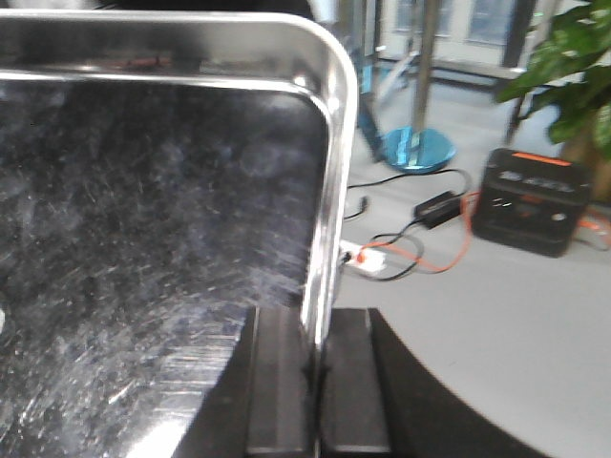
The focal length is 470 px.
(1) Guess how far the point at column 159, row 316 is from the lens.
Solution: The camera is 0.166 metres from the point at column 159, row 316.
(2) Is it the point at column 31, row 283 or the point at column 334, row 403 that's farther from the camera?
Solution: The point at column 31, row 283 is farther.
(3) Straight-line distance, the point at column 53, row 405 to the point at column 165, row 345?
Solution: They're about 0.051 metres apart.
